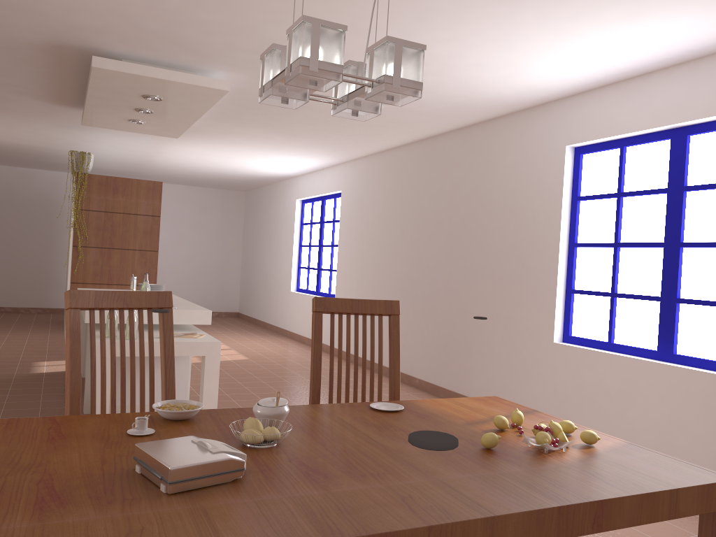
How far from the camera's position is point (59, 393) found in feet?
16.5

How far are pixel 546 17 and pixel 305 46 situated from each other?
2.28 m

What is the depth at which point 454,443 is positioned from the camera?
0.21m

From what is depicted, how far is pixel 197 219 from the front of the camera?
11946 millimetres

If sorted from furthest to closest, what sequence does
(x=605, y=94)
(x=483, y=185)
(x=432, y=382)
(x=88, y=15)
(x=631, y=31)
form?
1. (x=432, y=382)
2. (x=483, y=185)
3. (x=605, y=94)
4. (x=88, y=15)
5. (x=631, y=31)

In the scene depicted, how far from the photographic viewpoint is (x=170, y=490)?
1.15 m

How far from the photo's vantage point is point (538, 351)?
465 cm

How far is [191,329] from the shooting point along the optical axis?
4.48 m

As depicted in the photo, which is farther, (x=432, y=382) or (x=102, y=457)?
(x=432, y=382)

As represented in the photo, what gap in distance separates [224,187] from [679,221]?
30.2 ft

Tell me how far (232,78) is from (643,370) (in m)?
3.44

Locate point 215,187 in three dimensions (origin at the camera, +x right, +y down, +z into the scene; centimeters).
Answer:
(-272, -155, 1179)

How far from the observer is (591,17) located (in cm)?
312

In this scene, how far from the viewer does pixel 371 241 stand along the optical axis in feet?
23.7

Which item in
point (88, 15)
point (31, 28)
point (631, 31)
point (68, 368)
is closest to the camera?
point (68, 368)

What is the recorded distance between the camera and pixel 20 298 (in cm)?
1068

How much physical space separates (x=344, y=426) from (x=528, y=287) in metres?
3.37

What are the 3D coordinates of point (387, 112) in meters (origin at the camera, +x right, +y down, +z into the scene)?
(0.25, -1.33, 5.27)

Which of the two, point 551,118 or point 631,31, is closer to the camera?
point 631,31

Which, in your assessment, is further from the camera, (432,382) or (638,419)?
(432,382)

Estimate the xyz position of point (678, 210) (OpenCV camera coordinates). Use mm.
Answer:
(1940, -353, 3752)

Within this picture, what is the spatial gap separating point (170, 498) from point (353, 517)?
0.34 m

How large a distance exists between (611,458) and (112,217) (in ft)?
21.0
